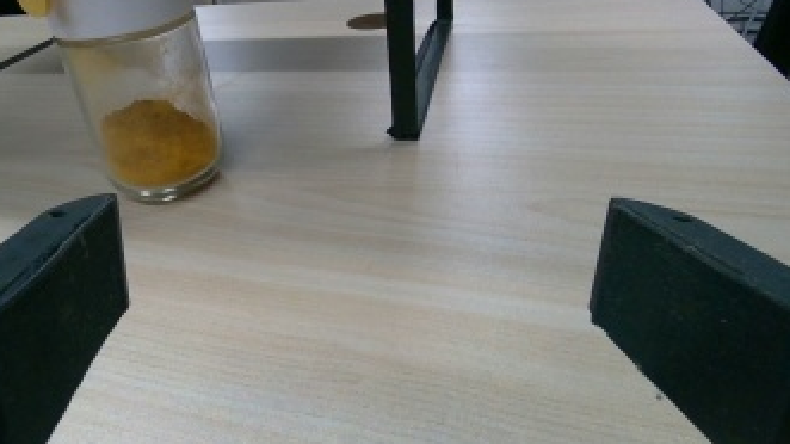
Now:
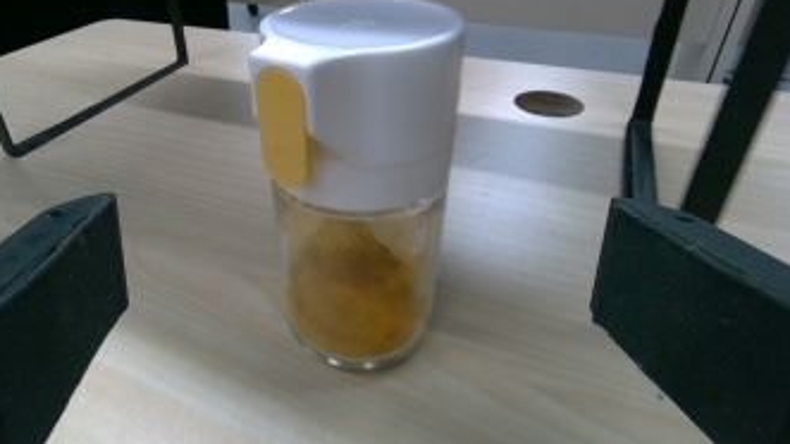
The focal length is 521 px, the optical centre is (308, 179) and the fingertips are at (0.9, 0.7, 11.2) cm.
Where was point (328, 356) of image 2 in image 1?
[137, 191]
